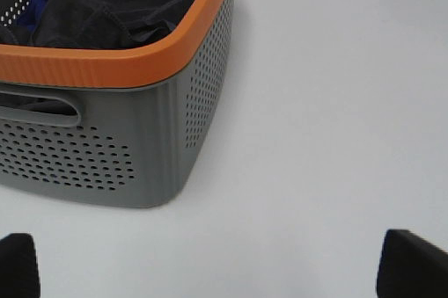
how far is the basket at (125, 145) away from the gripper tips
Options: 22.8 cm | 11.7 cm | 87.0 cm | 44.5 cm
22.8 cm
